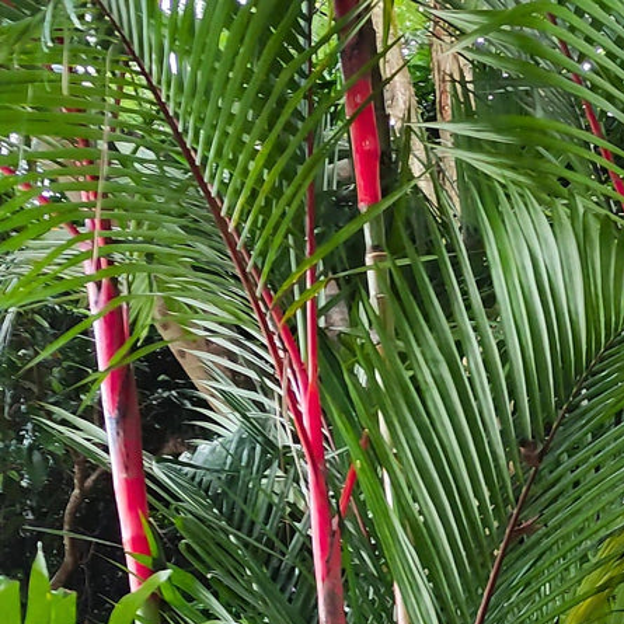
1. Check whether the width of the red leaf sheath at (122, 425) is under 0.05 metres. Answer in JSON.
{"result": false}
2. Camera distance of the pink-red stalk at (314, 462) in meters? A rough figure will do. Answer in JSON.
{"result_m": 3.0}
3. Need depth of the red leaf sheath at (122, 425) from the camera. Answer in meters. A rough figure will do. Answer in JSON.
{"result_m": 3.4}
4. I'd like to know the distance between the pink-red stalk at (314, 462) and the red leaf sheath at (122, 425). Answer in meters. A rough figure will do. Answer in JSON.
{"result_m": 0.6}
